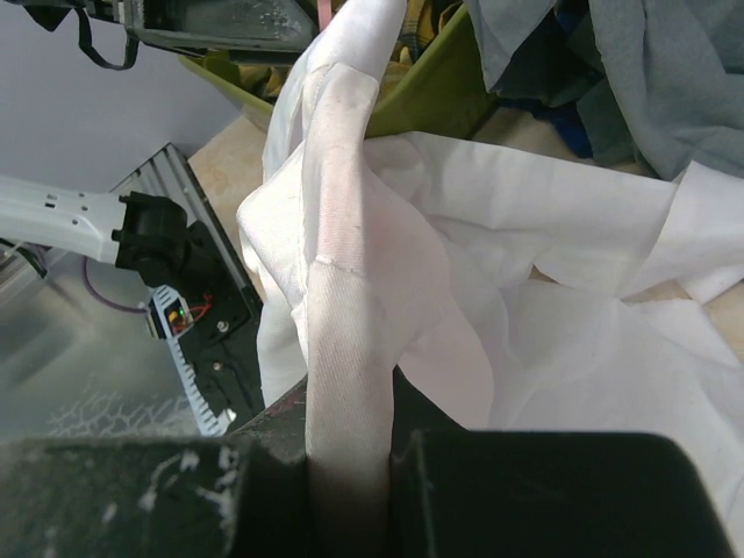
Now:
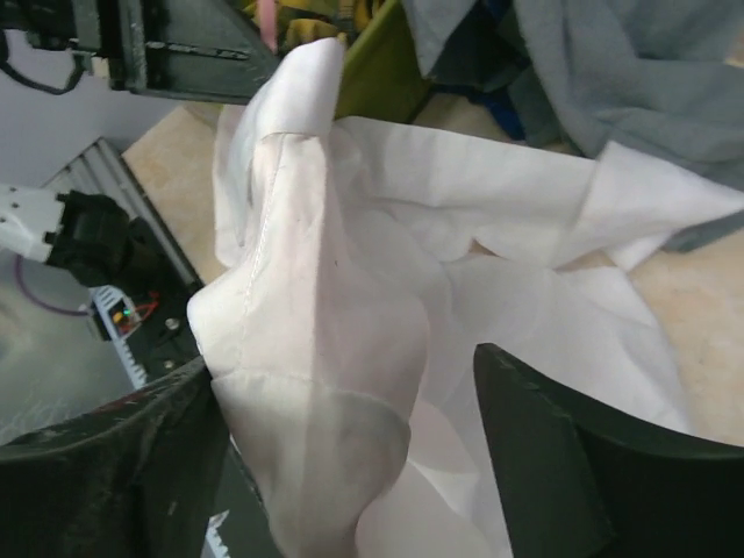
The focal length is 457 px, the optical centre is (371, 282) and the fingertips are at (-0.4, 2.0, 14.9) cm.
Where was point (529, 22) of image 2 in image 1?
[606, 35]
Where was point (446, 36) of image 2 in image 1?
[514, 49]
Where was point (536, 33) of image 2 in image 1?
[613, 46]
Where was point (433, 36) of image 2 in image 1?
[499, 49]
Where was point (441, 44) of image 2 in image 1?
[507, 58]
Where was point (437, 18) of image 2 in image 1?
[505, 30]
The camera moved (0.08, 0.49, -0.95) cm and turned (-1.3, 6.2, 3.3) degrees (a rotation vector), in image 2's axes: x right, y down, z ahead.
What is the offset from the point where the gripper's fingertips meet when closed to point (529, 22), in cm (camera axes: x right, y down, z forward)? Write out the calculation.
In image 1: (606, 35)
Lens distortion: small
With the camera's turn undone = (606, 35) rotated by (1.3, -6.2, -3.3) degrees = (535, 22)
Parallax in x = 535 - 529 = 6 px, too small to triangulate
Depth by eye ≈ 29.4 cm
Right of the camera ≈ 10.3 cm
Down from the camera ≈ -17.0 cm
From the fingertips = (right, down, depth) - fingertips = (10.3, -17.0, 29.4) - (-0.4, 2.0, 14.9) = (10.7, -19.0, 14.5) cm
Between the fingers? no
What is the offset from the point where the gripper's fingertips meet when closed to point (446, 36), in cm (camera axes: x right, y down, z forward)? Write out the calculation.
In image 1: (514, 49)
Lens distortion: small
With the camera's turn undone = (514, 49) rotated by (1.3, -6.2, -3.3) degrees = (449, 36)
Parallax in x = 449 - 446 = 3 px, too small to triangulate
Depth by eye ≈ 32.2 cm
Right of the camera ≈ 5.4 cm
Down from the camera ≈ -17.5 cm
From the fingertips = (right, down, depth) - fingertips = (5.4, -17.5, 32.2) - (-0.4, 2.0, 14.9) = (5.8, -19.5, 17.3) cm
Between the fingers? no
